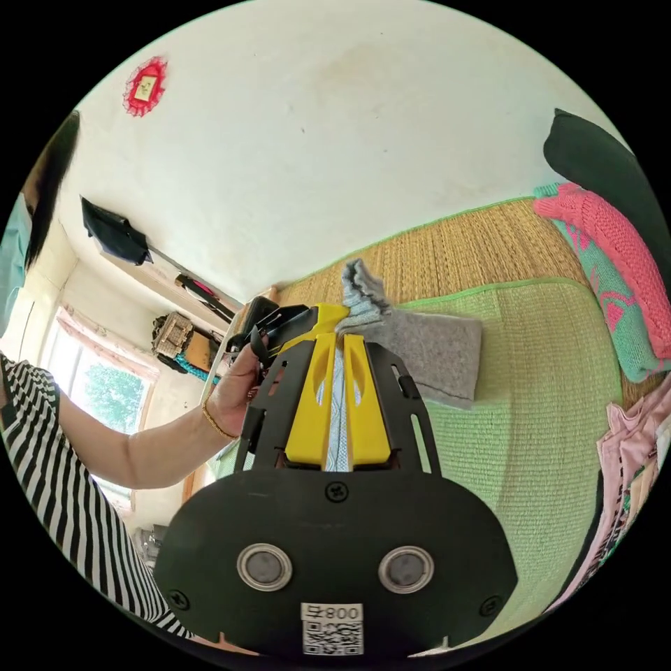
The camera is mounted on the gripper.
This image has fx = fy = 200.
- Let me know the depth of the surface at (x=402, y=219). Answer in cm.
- 55.1 cm.
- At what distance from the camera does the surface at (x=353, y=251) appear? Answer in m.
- 0.736 m.
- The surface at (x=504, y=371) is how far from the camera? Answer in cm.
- 26.0 cm.
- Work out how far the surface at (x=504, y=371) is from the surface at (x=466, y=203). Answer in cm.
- 49.4 cm.
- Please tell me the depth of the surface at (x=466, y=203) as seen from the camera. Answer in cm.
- 42.0 cm.
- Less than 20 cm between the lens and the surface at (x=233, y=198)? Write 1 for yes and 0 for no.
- 0
